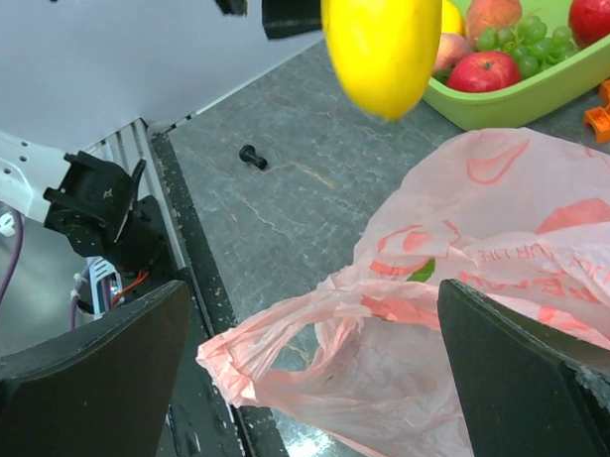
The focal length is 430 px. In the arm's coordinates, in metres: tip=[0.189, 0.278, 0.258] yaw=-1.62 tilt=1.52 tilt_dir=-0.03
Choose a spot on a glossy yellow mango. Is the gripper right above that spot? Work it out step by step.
Glossy yellow mango: at (382, 32)
Where the gripper would land: (405, 430)
Gap right in the picture ~ 0.038 m (measured in the arm's xy plane; from this camera angle, the point appears left of the landing spot)
Gap up in the picture ~ 0.102 m
Picture right, in the arm's axes = (cos(yaw), sin(yaw)) = (cos(-1.62), sin(-1.62)) = (-0.049, -0.999)
Picture up, in the arm's axes = (-sin(yaw), cos(yaw)) = (0.999, -0.049)
Move = gap right * picture right + gap up * picture up = 0.038 * (-0.049, -0.999) + 0.102 * (0.999, -0.049) = (0.100, -0.043) m
New position = tip + move = (0.189, 0.278) + (0.100, -0.043) = (0.289, 0.235) m
Length of the move = sqrt(0.100**2 + (-0.043)**2) = 0.109 m
Lined up (within 0.02 m)? 0.109 >= 0.02, so no
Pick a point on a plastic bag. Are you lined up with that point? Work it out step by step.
Plastic bag: at (589, 235)
Where the gripper would land: (405, 430)
Gap right in the picture ~ 0.119 m
Gap up in the picture ~ 0.052 m
Picture right, in the arm's axes = (cos(yaw), sin(yaw)) = (cos(-1.62), sin(-1.62)) = (-0.049, -0.999)
Picture up, in the arm's axes = (-sin(yaw), cos(yaw)) = (0.999, -0.049)
Move = gap right * picture right + gap up * picture up = 0.119 * (-0.049, -0.999) + 0.052 * (0.999, -0.049) = (0.046, -0.121) m
New position = tip + move = (0.189, 0.278) + (0.046, -0.121) = (0.235, 0.157) m
Length of the move = sqrt(0.046**2 + (-0.121)**2) = 0.129 m
Lined up (within 0.02 m)? 0.129 >= 0.02, so no
